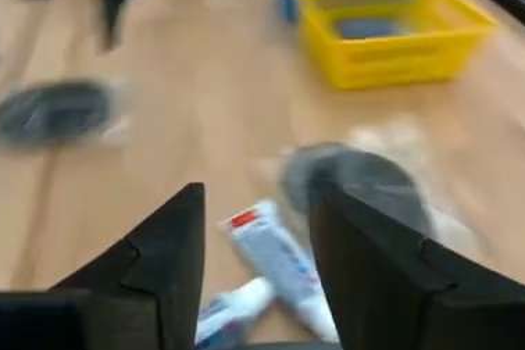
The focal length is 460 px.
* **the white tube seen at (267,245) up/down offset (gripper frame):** down by 3.9 in
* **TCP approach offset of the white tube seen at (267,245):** 4.8 in
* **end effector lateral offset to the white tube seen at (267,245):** right by 0.8 in
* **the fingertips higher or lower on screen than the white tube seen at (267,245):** higher
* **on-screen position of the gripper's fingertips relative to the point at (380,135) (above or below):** below
